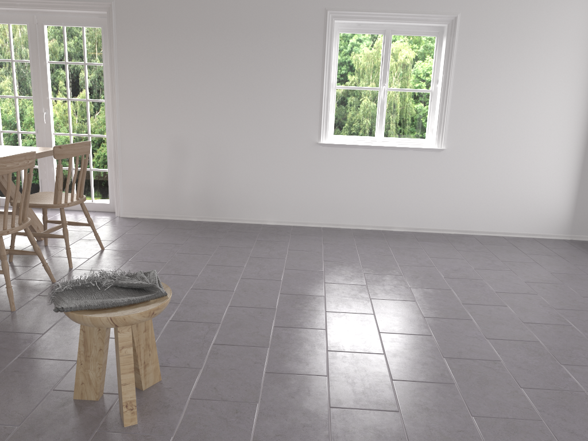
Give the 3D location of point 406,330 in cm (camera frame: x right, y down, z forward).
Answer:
(65, 64, 296)

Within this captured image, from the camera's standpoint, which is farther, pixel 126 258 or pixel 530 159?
pixel 530 159

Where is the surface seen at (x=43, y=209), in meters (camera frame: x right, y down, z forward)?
(-2.02, -0.09, 4.12)

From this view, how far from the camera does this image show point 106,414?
2084 millimetres

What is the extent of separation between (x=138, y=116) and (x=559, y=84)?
406 cm

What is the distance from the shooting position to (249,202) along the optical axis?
5204mm

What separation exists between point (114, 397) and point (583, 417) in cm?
203

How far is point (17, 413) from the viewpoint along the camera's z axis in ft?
6.78

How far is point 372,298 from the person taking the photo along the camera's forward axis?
3410mm

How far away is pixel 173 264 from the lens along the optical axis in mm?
3917

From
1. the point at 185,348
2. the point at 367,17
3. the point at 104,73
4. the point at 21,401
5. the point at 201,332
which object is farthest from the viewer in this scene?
the point at 104,73

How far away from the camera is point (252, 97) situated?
4954mm

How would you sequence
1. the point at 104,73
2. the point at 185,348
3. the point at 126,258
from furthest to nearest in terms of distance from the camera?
the point at 104,73 → the point at 126,258 → the point at 185,348

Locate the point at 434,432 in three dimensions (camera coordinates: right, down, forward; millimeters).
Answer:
(567, 857, 2057)

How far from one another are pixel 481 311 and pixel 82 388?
7.82ft

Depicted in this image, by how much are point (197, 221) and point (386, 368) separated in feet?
10.4

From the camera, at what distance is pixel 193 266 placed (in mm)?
3896

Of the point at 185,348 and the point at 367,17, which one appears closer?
the point at 185,348

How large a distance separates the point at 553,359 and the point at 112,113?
4.36m

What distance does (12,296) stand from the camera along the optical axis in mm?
3003

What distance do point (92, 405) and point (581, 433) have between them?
203cm

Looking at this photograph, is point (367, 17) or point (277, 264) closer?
point (277, 264)

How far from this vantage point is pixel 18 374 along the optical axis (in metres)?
2.35
